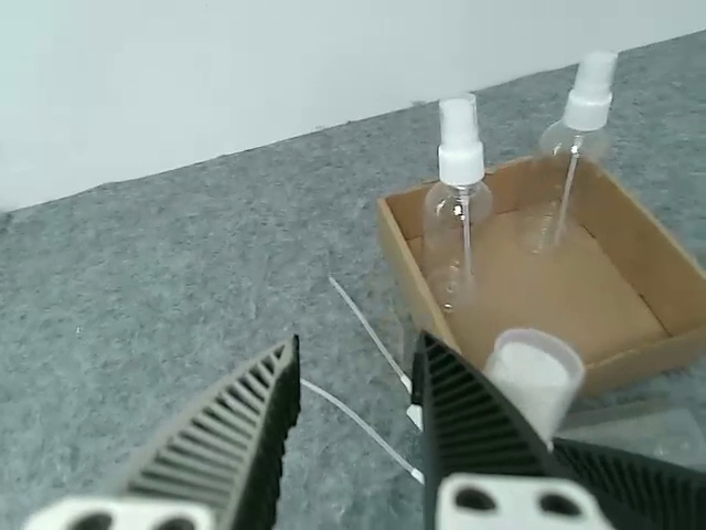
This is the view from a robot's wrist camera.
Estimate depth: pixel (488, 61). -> 0.45 m
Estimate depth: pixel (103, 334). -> 0.33 m
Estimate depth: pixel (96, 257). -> 0.37 m
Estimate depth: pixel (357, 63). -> 0.41 m
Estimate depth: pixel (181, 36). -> 0.37 m
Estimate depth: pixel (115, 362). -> 0.31 m
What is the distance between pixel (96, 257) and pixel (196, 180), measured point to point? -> 0.10 m
